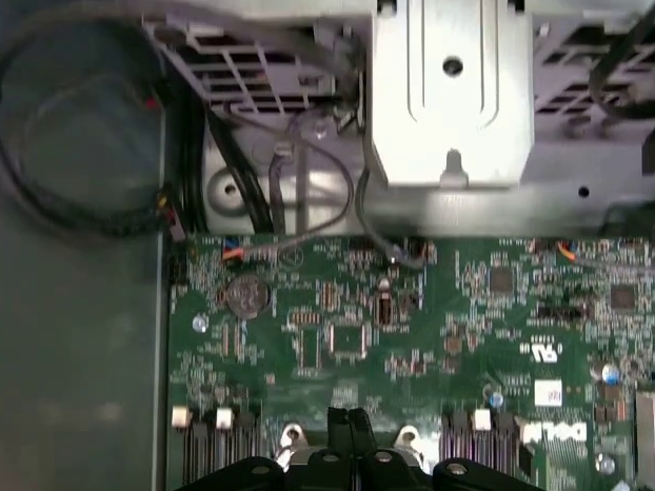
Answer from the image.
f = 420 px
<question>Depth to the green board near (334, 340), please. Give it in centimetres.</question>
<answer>20.2</answer>
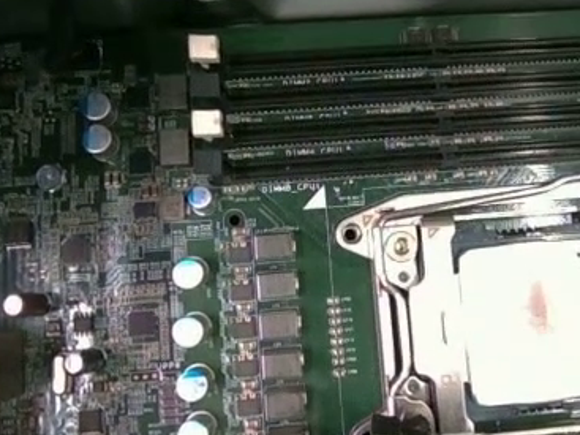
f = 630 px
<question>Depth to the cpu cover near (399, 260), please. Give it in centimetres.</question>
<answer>16.8</answer>
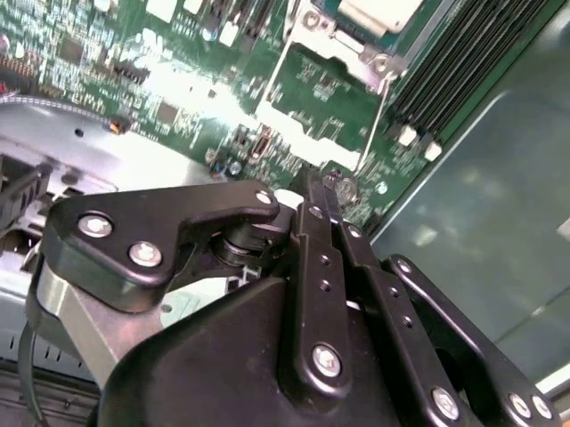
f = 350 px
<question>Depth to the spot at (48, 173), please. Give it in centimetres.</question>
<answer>18.6</answer>
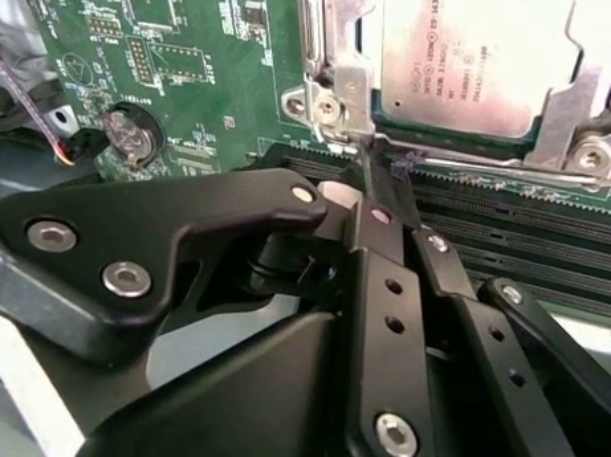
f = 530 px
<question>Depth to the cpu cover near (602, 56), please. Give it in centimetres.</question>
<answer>10.6</answer>
